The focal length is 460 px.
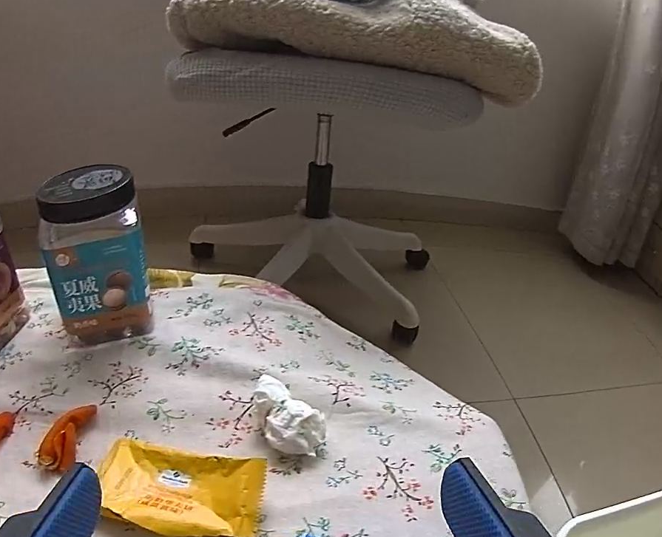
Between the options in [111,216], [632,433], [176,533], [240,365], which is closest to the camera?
[176,533]

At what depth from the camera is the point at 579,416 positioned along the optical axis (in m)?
0.77

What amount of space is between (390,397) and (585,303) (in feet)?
3.27

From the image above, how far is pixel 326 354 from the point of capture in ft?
1.53

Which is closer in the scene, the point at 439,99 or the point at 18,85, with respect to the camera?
the point at 439,99

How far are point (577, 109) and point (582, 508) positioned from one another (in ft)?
4.13

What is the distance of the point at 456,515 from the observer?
0.10 meters

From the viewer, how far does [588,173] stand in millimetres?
1259

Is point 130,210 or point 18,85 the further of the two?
point 18,85

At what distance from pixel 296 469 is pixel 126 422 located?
0.478 ft

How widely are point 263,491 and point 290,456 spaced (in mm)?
55

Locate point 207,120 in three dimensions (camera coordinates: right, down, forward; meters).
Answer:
(-0.327, -0.419, 1.189)

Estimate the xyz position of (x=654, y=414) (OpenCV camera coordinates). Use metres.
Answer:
(0.741, 0.281, 0.794)

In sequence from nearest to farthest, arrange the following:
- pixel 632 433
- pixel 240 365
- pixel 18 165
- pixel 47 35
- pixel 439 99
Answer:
pixel 240 365 → pixel 439 99 → pixel 632 433 → pixel 47 35 → pixel 18 165

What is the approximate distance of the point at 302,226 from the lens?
943 millimetres

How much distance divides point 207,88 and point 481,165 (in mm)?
1044

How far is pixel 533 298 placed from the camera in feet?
3.69

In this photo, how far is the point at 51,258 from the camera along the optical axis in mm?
346

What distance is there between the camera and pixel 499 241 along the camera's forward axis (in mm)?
1388

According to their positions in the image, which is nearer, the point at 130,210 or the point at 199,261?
the point at 130,210

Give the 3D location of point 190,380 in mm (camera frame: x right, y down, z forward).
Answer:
(-123, 97, 379)

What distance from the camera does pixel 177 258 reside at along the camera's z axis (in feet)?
3.52

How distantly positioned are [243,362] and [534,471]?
1.785ft
